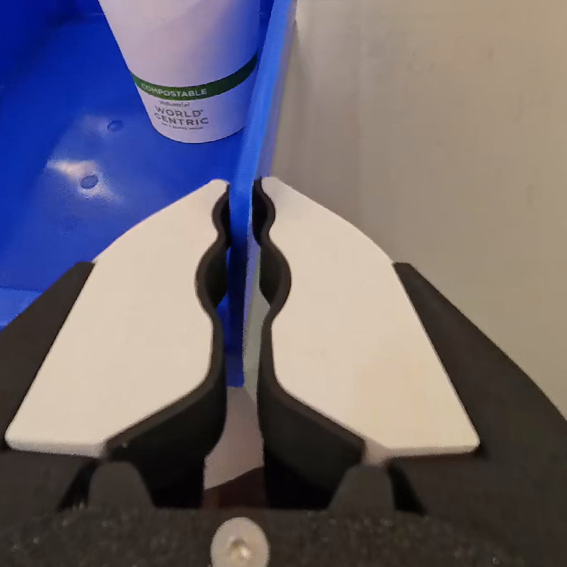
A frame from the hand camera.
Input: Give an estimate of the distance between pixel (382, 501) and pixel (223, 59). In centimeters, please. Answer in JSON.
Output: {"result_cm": 20}
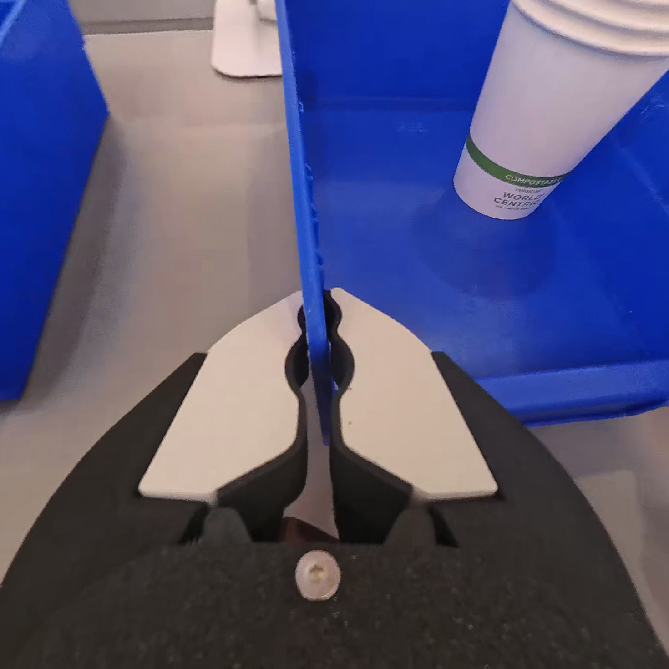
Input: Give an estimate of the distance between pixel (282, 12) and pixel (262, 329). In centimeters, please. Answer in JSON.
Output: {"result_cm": 16}
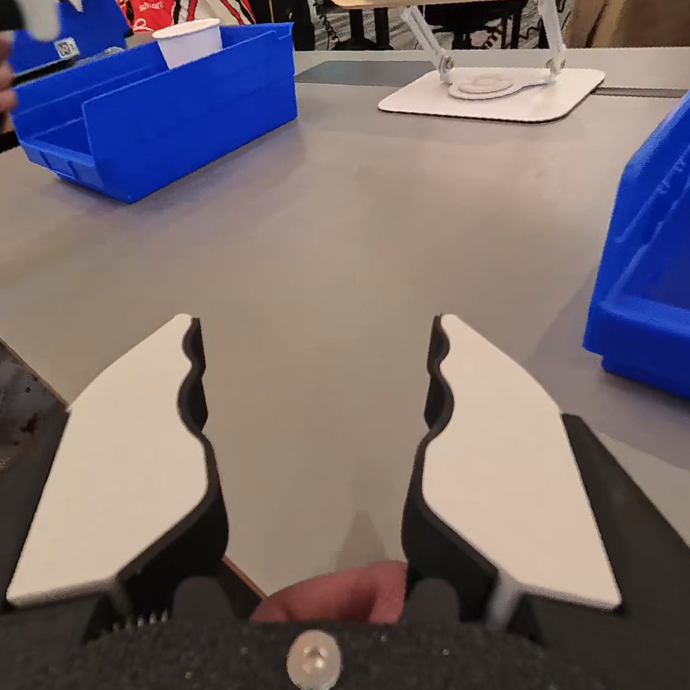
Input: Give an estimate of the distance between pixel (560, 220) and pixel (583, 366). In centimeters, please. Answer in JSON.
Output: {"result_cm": 15}
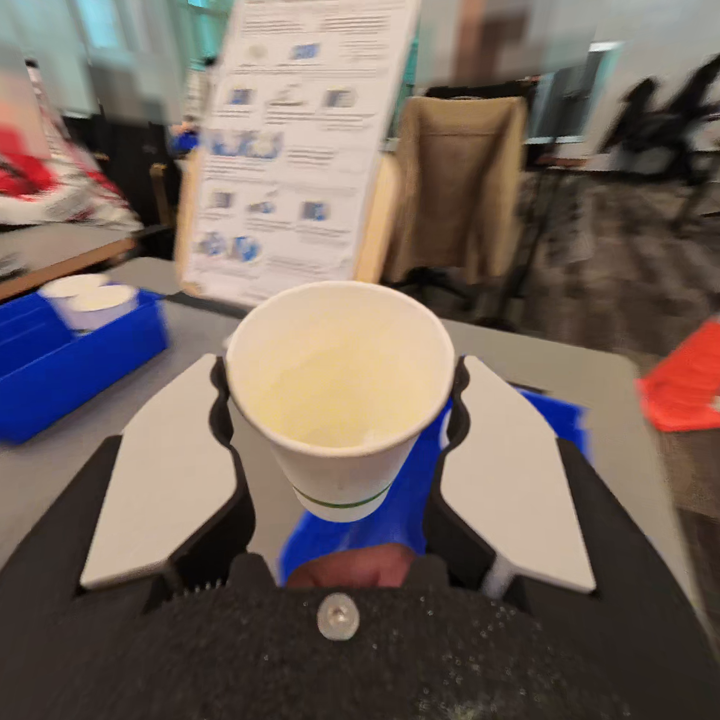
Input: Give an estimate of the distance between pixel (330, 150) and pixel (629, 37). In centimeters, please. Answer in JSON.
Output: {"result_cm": 663}
